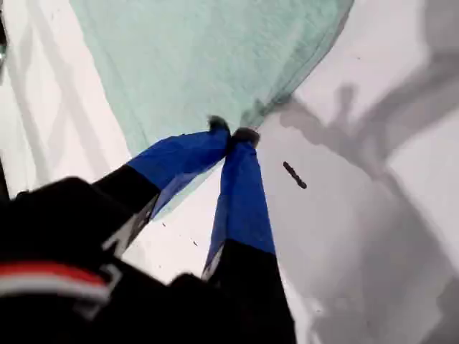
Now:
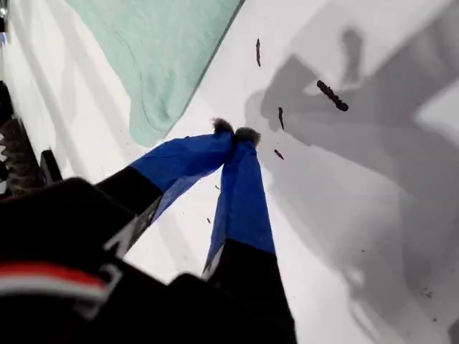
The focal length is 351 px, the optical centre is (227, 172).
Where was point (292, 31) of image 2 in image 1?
[287, 136]
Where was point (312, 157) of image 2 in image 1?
[295, 230]
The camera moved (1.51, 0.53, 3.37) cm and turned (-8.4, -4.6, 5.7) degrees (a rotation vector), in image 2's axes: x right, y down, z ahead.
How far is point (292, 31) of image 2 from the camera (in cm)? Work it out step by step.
Same point in image 1: (287, 136)
Lens distortion: small
Corrected for the turn = (287, 136) rotated by (8.4, 4.6, -5.7) degrees = (312, 74)
Disparity in y = 74 − 31 = 43 px
Pixels from centre = 74 − 172 = -98 px
Depth = (focal length × move down − pixels from centre × move ahead) / disparity = (351 × 0.53 − (-98) × 3.37) / 43 = (186.03 − (-330.26)) / 43 = 516.29 / 43 = 12.0 cm
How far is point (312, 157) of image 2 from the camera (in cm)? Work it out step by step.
Same point in image 1: (295, 230)
Lens distortion: small
Corrected for the turn = (295, 230) rotated by (8.4, 4.6, -5.7) degrees = (327, 170)
Disparity in x = 327 − 312 = 15 px
Pixels from centre = 327 − 227 = 100 px
Depth = (focal length × move right − pixels from centre × move ahead) / disparity = (351 × 1.51 − 100 × 3.37) / 15 = (530.01 − 337) / 15 = 193.01 / 15 = 12.9 cm
